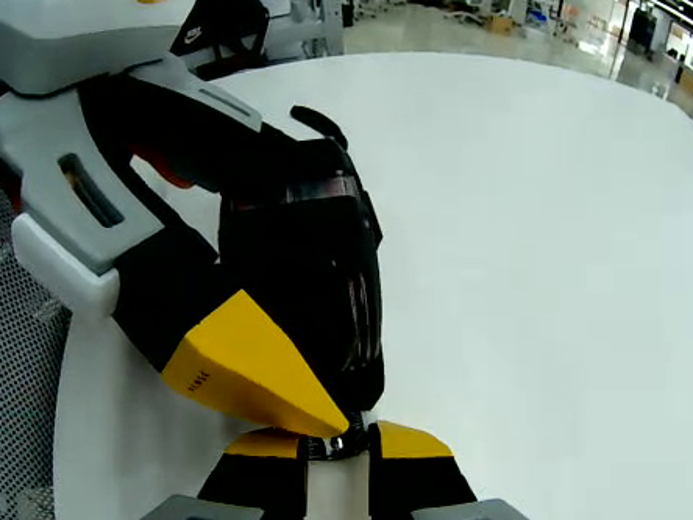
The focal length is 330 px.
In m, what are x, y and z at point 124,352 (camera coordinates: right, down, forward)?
(-0.120, 0.050, 0.145)

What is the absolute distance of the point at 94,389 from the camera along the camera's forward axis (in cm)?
13.1

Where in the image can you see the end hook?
[339, 442]

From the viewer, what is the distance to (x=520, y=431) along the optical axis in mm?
119

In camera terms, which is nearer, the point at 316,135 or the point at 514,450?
the point at 514,450

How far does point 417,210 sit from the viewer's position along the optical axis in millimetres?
200

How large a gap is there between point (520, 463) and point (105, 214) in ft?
0.582

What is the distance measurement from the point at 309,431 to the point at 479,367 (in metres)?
0.091

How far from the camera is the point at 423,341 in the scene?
0.488 ft

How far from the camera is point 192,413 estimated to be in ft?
0.422

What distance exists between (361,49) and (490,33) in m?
1.850

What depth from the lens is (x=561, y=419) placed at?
0.393ft

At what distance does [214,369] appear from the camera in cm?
6.7

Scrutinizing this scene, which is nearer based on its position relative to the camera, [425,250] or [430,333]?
[430,333]

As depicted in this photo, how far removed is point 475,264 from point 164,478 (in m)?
0.192

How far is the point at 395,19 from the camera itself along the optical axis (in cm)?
306.6

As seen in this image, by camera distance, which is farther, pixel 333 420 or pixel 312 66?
pixel 312 66

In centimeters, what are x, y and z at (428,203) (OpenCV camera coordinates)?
(5.2, -3.6, 20.4)
